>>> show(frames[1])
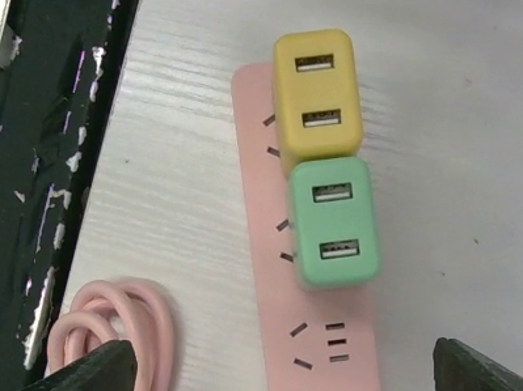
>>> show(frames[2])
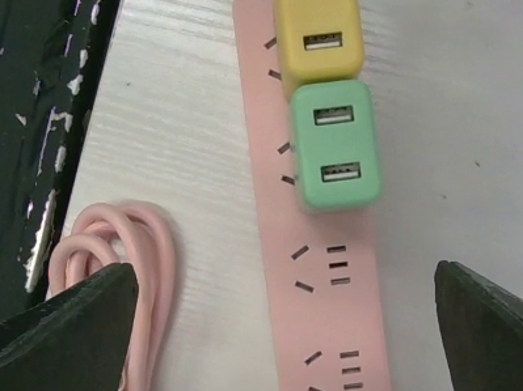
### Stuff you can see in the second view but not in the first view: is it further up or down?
down

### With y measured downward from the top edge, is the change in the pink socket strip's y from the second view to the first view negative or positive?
positive

